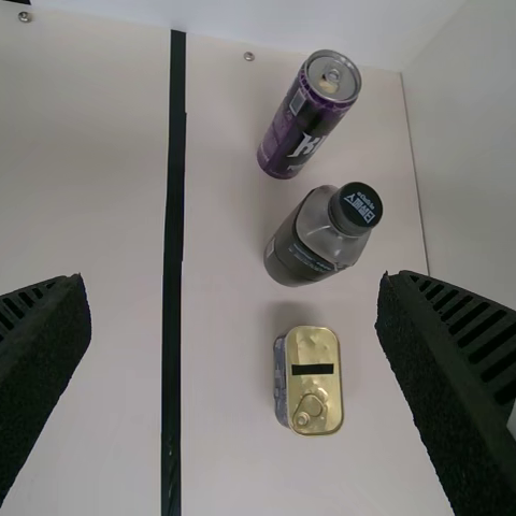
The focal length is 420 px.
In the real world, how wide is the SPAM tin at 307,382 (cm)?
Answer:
I'd estimate 6.5cm.
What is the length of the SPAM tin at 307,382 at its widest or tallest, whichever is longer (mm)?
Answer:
100mm end to end.
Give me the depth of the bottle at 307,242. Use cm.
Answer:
The camera is 35.5cm from the bottle at 307,242.
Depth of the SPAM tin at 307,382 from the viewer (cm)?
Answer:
Approximately 39.8cm.
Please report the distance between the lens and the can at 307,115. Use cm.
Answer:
Depth: 38.3cm.
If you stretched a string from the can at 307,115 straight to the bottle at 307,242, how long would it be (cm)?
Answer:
It's about 12.0cm.
